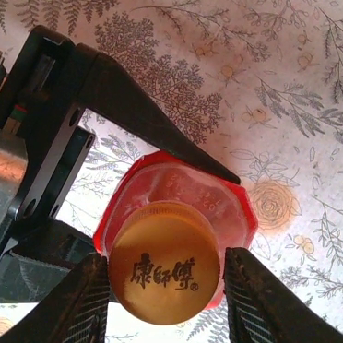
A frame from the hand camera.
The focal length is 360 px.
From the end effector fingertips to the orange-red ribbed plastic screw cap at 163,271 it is 0.005 meters.
